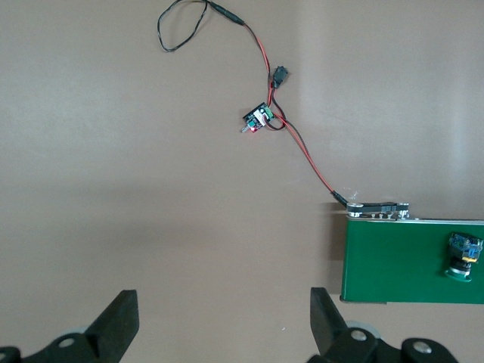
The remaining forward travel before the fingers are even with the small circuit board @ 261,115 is 38.9 cm.
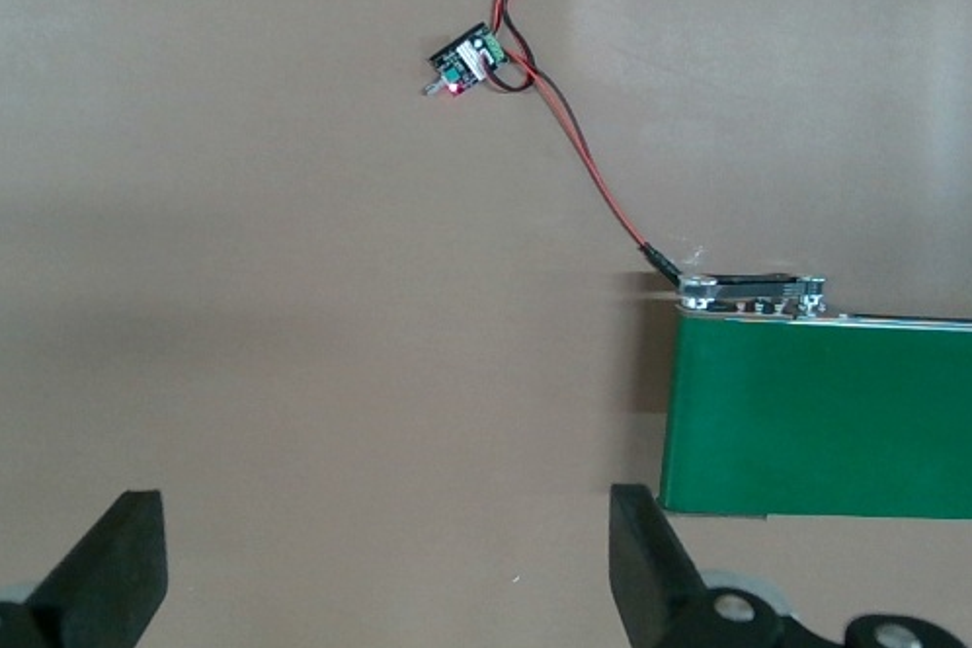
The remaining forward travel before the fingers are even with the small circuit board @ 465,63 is 41.6 cm.
